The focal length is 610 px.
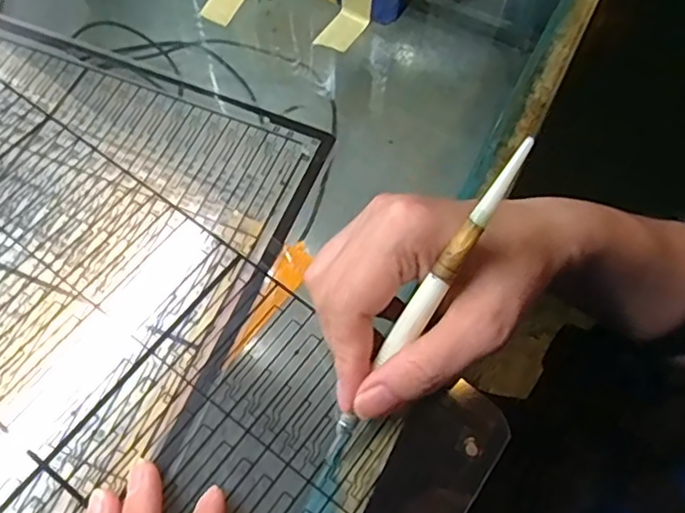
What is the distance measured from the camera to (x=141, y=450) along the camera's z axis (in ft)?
0.834

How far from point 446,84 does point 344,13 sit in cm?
23.0

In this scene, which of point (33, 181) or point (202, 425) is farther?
point (33, 181)

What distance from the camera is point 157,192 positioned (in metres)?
0.309

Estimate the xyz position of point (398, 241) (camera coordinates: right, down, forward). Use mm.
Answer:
(21, -6, 232)

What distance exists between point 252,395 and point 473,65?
444 millimetres

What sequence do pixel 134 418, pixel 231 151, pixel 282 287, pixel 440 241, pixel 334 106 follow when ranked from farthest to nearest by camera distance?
1. pixel 334 106
2. pixel 231 151
3. pixel 282 287
4. pixel 134 418
5. pixel 440 241

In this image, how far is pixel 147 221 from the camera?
300 millimetres

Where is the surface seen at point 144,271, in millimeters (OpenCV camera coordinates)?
(-93, 7, 287)

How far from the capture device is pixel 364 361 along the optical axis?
0.238 metres

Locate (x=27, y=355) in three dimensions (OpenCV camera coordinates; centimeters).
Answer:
(-13.9, 4.4, 26.9)

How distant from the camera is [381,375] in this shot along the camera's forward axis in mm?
234

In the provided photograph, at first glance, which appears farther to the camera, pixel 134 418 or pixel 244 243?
pixel 244 243

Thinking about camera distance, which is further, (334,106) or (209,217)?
(334,106)

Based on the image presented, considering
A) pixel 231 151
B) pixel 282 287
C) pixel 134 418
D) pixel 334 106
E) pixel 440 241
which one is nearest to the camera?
pixel 440 241

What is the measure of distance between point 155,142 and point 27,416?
0.485 ft

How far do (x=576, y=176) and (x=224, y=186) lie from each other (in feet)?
4.637

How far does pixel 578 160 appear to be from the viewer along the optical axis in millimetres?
1515

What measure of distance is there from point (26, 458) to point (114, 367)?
0.159 ft

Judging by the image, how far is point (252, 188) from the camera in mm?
312

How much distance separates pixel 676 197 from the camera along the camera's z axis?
57.35 inches

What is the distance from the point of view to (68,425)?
0.256 metres

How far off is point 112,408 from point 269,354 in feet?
0.231
